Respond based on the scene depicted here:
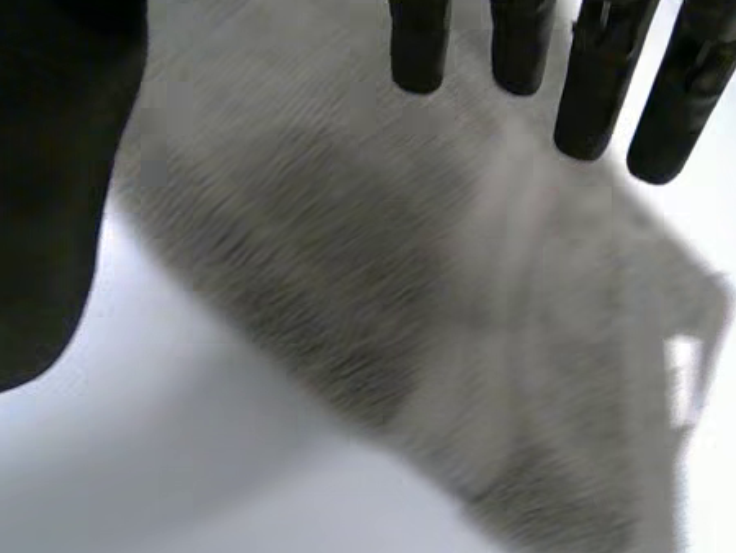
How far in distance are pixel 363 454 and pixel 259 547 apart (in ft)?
0.138

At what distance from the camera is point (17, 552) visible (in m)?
0.143

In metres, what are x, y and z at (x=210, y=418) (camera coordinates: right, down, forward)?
(-0.043, 0.039, 0.176)

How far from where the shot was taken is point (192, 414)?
0.571ft

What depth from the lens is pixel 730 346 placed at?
34.0 centimetres

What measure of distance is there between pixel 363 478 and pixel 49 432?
0.086 m

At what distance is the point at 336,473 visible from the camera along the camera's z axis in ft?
0.611

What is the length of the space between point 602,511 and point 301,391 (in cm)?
12.9

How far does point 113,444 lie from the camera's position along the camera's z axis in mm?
161

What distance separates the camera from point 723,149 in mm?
458

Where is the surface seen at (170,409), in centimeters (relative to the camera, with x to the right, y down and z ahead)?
(-5.2, 3.6, 17.2)

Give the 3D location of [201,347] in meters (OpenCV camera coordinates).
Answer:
(-0.047, 0.020, 0.184)

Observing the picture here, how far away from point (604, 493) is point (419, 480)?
87 millimetres

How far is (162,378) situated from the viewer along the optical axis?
175 mm

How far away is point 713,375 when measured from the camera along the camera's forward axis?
316mm

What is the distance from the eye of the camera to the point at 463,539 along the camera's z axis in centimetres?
19.9

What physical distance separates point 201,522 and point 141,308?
60 millimetres
